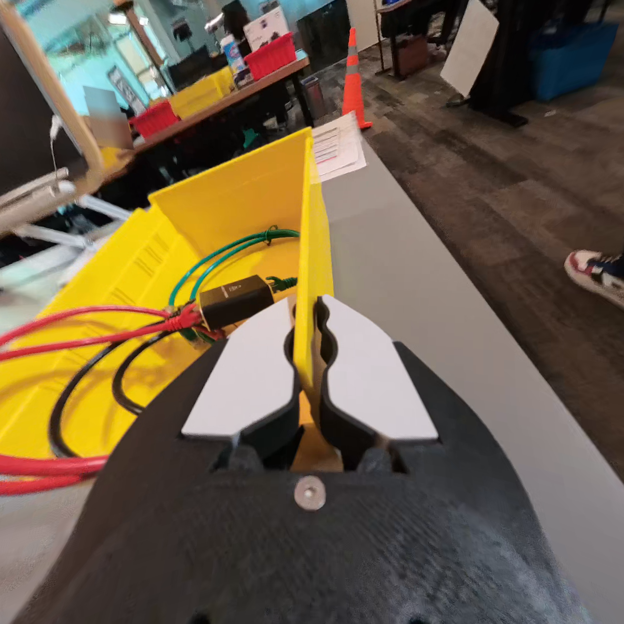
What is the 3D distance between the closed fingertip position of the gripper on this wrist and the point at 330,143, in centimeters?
49.9

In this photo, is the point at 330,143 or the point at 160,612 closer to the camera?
the point at 160,612

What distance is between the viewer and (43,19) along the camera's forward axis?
4.418 m

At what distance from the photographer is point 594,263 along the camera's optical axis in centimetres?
86.8

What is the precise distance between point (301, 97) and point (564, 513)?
2083 mm

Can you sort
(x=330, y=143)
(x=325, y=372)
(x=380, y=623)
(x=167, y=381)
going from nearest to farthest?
(x=380, y=623)
(x=325, y=372)
(x=167, y=381)
(x=330, y=143)

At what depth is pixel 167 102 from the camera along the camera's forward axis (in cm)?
144.1

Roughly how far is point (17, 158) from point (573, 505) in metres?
0.687

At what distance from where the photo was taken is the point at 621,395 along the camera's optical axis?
2.264 ft

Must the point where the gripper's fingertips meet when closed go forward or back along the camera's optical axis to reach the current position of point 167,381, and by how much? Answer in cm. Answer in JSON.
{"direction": "forward", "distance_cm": 9.0}

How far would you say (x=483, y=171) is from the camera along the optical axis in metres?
1.505

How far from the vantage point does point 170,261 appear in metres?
0.317

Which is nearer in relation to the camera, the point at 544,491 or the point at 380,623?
the point at 380,623

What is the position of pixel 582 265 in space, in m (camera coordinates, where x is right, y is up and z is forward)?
(0.931, 0.162, 0.902)

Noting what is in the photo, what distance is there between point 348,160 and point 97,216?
2.391 m

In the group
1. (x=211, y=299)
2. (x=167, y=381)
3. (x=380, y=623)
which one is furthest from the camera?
(x=167, y=381)

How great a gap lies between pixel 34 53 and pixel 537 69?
8.414 feet

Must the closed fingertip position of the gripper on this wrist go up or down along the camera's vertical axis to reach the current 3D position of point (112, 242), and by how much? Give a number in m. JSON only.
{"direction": "up", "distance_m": 0.062}

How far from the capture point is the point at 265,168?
291mm

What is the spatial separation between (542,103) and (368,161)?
7.475 feet

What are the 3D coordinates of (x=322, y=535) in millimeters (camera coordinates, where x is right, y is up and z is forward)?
(2, -38, 45)

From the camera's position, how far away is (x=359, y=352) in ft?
0.299

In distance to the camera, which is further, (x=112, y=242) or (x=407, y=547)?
(x=112, y=242)

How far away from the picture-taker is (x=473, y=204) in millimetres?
1357

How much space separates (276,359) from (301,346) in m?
0.017

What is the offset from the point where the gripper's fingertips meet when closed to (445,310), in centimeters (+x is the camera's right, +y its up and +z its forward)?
(10.2, -0.6, 5.4)

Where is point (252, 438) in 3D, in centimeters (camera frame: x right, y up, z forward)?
(-1.5, -3.2, 6.6)
